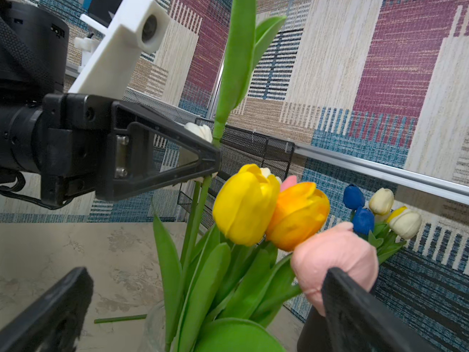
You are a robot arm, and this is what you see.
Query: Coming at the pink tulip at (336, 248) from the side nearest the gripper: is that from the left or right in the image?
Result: Left
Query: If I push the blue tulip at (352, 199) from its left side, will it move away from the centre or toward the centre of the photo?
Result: Away from the centre
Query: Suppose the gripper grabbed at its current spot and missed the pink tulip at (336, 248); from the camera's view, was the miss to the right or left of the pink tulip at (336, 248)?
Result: Left
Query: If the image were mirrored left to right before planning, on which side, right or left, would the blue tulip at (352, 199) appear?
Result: Left
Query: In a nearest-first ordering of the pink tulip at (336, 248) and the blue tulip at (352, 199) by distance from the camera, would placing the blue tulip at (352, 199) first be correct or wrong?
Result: Wrong
